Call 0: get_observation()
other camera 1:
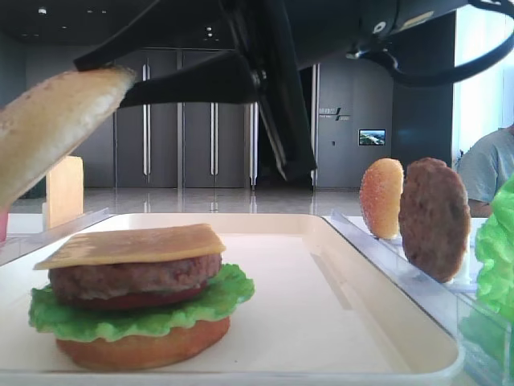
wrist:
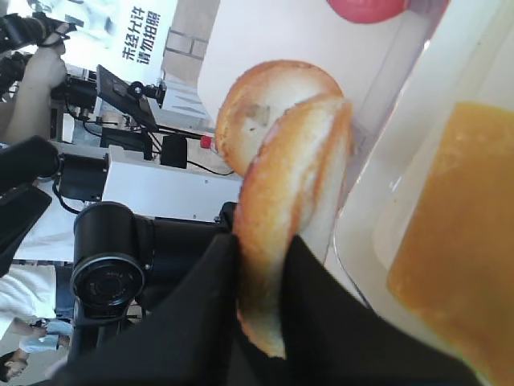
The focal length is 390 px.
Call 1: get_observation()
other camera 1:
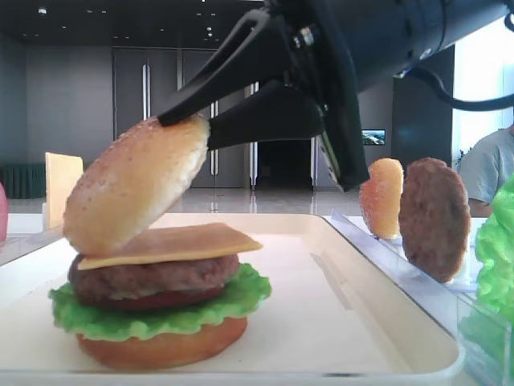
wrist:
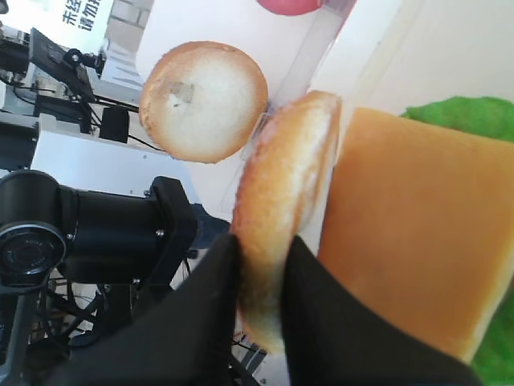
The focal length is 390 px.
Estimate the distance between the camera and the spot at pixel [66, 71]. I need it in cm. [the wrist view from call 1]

I'd say 109.2 cm.

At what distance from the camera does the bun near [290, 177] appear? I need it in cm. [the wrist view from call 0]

Its depth is about 11.0 cm.

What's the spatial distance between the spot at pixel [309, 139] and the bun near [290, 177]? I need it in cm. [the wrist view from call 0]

Straight line: 1.3 cm.

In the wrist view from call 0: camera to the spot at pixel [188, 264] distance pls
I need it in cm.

Depth: 40.6 cm.

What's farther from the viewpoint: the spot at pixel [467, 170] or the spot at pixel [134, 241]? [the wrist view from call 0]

I think the spot at pixel [134, 241].

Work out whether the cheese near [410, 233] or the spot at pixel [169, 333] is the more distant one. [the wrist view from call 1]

That would be the cheese near [410, 233].

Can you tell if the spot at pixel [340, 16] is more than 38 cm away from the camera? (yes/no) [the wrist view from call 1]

no

